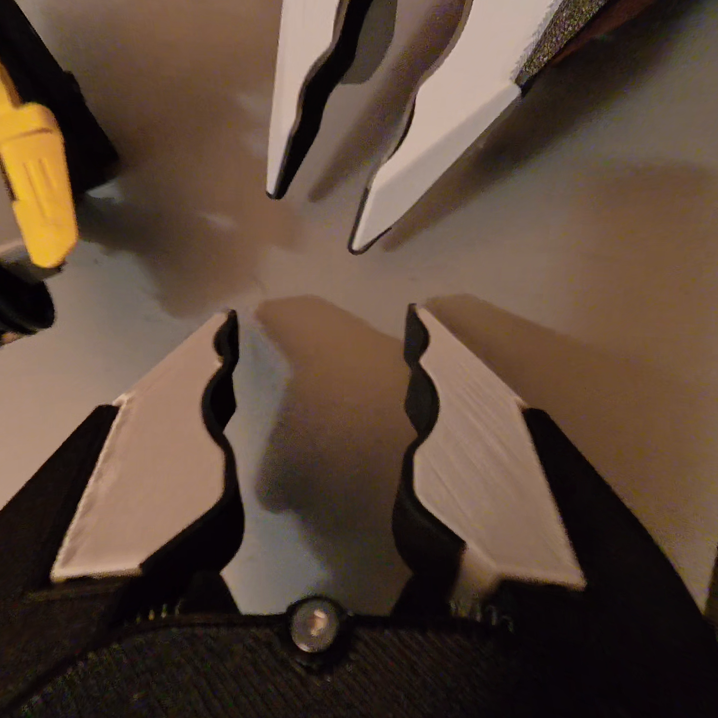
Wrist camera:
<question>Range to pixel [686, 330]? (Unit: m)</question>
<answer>0.164 m.</answer>
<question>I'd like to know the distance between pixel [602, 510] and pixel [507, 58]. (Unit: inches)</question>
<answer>4.3 in.</answer>
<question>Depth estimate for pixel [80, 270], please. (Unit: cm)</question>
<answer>16.6 cm.</answer>
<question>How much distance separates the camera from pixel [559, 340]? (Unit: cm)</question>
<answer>16.3 cm.</answer>
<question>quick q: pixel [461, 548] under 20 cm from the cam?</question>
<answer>Yep.</answer>
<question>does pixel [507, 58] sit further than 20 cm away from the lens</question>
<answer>Nope.</answer>
